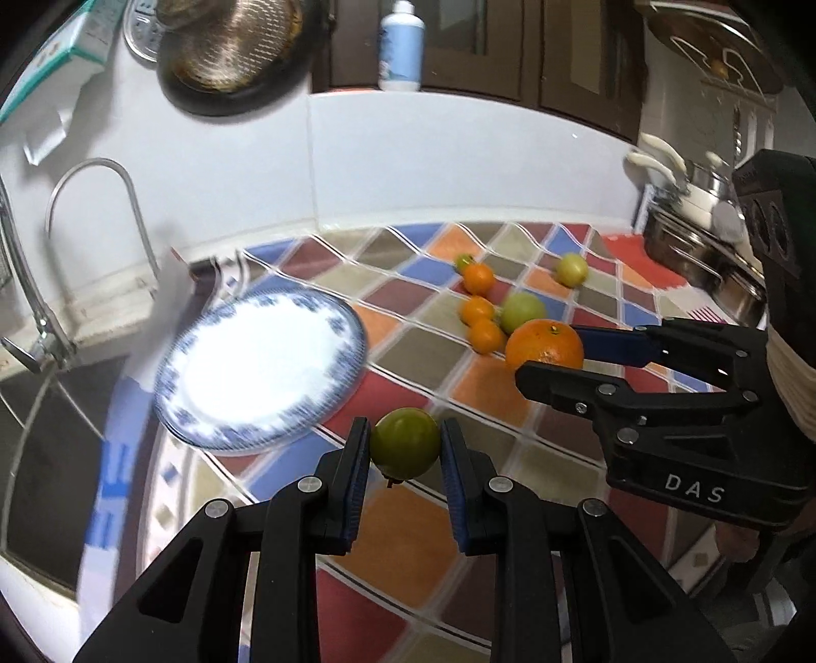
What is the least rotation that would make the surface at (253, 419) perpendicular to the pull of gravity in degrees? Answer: about 15 degrees
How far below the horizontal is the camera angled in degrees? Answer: about 39 degrees
